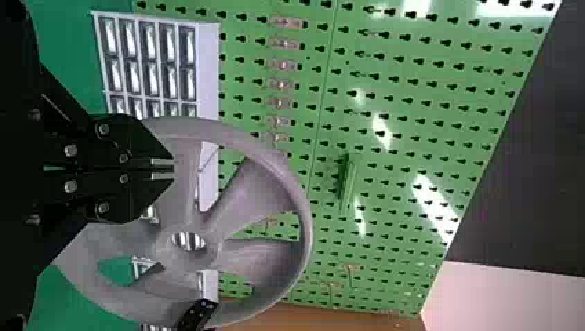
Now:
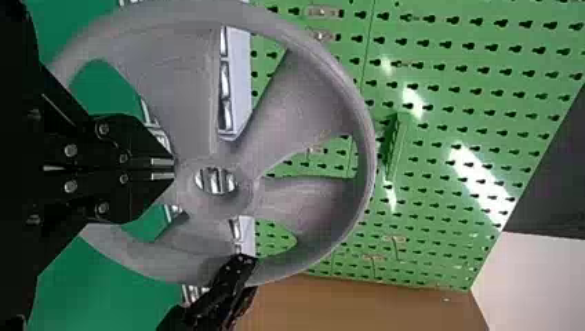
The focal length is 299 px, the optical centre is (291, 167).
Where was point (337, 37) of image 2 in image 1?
[297, 86]
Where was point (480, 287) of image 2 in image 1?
[429, 313]
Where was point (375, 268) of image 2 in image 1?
[333, 295]
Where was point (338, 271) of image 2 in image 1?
[298, 297]
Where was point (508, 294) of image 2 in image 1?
[455, 319]
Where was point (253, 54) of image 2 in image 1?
[221, 96]
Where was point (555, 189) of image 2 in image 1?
[487, 223]
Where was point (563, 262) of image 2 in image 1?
[499, 288]
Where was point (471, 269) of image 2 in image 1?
[419, 296]
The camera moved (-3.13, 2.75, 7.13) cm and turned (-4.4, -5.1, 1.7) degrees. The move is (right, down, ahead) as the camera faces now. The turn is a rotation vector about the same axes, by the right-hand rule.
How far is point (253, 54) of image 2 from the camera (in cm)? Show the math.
Same point in image 1: (221, 96)
Lens distortion: small
Without the rotation = (221, 96) rotated by (4.4, 5.1, -1.7) degrees = (245, 74)
Disparity in y = 74 − 54 = 20 px
Pixels from centre = 74 − 167 = -93 px
Depth = (focal length × move down − pixels from centre × move ahead) / disparity = (299 × 2.75 − (-93) × 7.13) / 20 = (822.25 − (-663.09)) / 20 = 1485.34 / 20 = 74.3 cm
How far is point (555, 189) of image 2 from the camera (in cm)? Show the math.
Same point in image 1: (487, 223)
Lens distortion: small
Without the rotation = (487, 223) rotated by (4.4, 5.1, -1.7) degrees = (526, 196)
Disparity in x = 526 − 555 = -29 px
Pixels from centre = 526 − 291 = 235 px
Depth = (focal length × move right − pixels from centre × move ahead) / disparity = (299 × (-3.13) − 235 × 7.13) / (-29) = (-935.87 − 1675.55) / (-29) = -2611.42 / (-29) = 90.0 cm
